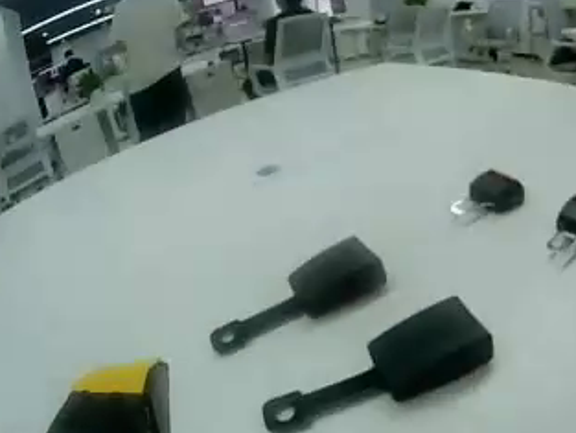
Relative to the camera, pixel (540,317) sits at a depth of 7.3 inches.
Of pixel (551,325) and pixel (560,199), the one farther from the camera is pixel (560,199).
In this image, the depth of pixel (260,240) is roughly 11.5 inches.
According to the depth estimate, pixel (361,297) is 9.2 inches from the camera.
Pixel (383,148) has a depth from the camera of 12.9 inches.
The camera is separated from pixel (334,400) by 7.6 inches.
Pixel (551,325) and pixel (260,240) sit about 8.1 inches from each other.
